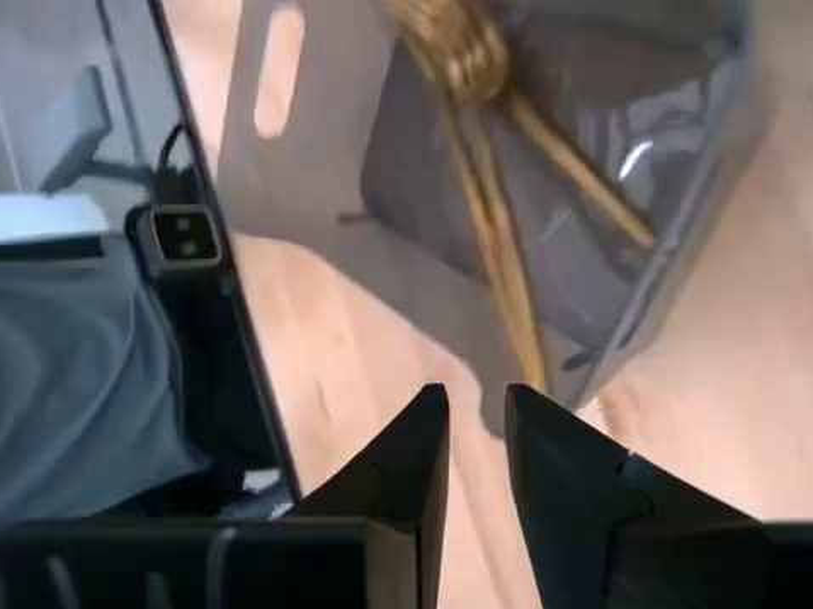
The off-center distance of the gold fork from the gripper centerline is 0.1 centimeters left.
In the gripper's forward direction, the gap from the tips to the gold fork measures 17.9 centimeters.
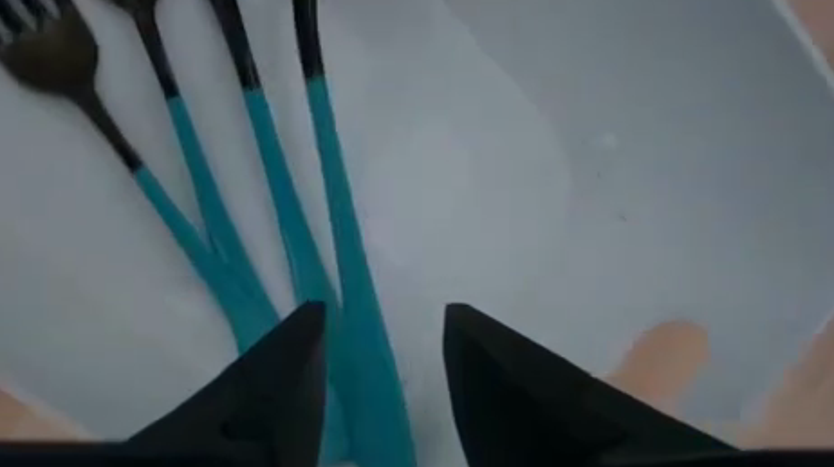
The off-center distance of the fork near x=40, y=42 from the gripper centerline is 8.0 centimeters left.
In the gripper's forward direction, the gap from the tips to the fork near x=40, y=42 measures 4.5 centimeters.
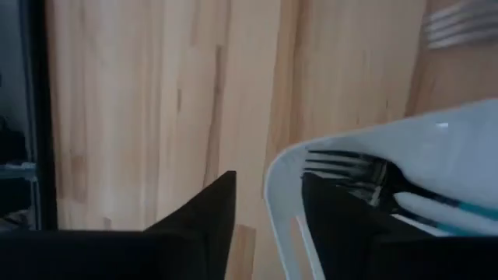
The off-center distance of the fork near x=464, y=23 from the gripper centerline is 11.6 centimeters right.
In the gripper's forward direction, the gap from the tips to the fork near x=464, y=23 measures 6.6 centimeters.
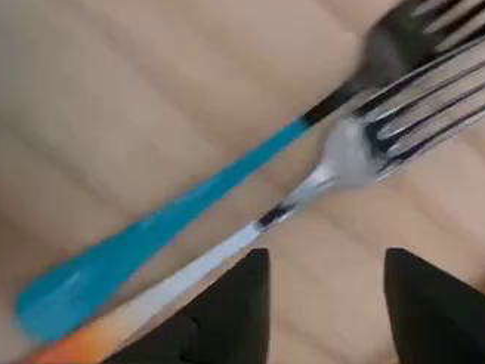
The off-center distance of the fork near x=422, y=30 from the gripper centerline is 3.4 centimeters right.
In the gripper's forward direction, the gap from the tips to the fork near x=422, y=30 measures 7.4 centimeters.
